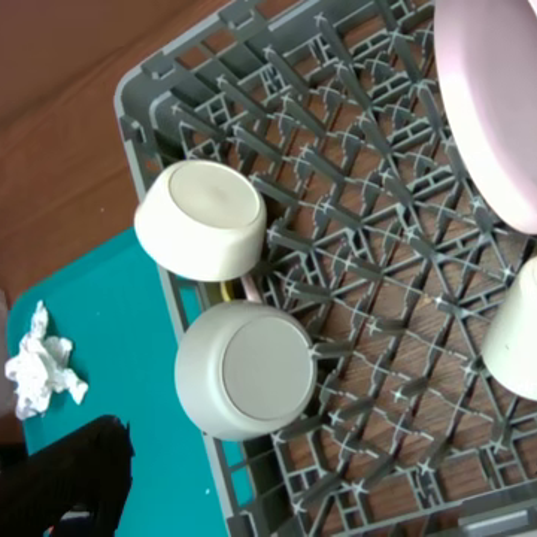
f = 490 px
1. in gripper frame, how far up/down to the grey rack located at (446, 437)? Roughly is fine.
Down: 222 millimetres
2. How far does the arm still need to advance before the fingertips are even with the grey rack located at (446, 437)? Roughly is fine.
233 millimetres
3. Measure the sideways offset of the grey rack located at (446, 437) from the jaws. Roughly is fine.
Right: 91 millimetres
